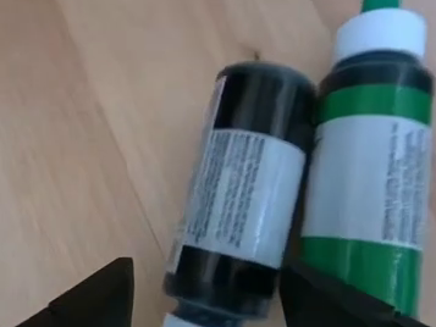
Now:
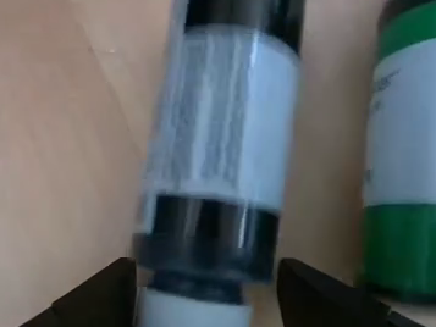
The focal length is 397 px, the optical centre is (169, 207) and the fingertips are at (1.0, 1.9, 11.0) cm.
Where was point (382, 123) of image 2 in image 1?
[313, 177]
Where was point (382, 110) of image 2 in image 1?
[314, 166]
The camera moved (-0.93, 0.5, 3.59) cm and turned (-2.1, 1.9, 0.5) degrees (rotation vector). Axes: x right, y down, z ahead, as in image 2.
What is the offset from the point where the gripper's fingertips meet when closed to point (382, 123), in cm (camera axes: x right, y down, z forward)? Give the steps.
In image 1: (313, 177)
Lens distortion: small
With the camera's turn undone = (313, 177) rotated by (2.1, -1.9, -0.5) degrees = (298, 162)
Disparity in x = 298 − 382 = -84 px
Pixels from centre = 298 − 169 = 129 px
Depth = (focal length × move right − pixels from centre × move ahead) ÷ disparity = (397 × (-0.93) − 129 × 3.59) ÷ (-84) = (-369.21 − 463.11) ÷ (-84) = -832.32 ÷ (-84) = 9.9 cm
Right of the camera = (x − centre x) × depth ÷ focal length = (382 − 169) × 9.9 ÷ 397 = 5.3 cm
Down from the camera = (y − centre y) × depth ÷ focal length = (123 − 207) × 9.9 ÷ 397 = -2.1 cm
From the fingertips = (right, down, depth) − fingertips = (5.3, -2.1, 9.9) − (1.0, 1.9, 11.0) = (4.3, -4.0, -1.1) cm
Between the fingers? no
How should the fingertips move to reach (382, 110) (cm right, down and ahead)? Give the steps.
In image 1: (314, 166)
Lens distortion: small
With the camera's turn undone = (314, 166) rotated by (2.1, -1.9, -0.5) degrees = (299, 151)
Disparity in x = 299 − 382 = -83 px
Pixels from centre = 299 − 169 = 130 px
Depth = (focal length × move right − pixels from centre × move ahead) ÷ disparity = (397 × (-0.93) − 130 × 3.59) ÷ (-83) = (-369.21 − 466.7) ÷ (-83) = -835.91 ÷ (-83) = 10.1 cm
Right of the camera = (x − centre x) × depth ÷ focal length = (382 − 169) × 10.1 ÷ 397 = 5.4 cm
Down from the camera = (y − centre y) × depth ÷ focal length = (110 − 207) × 10.1 ÷ 397 = -2.5 cm
From the fingertips = (right, down, depth) − fingertips = (5.4, -2.5, 10.1) − (1.0, 1.9, 11.0) = (4.4, -4.4, -0.9) cm
Between the fingers? no
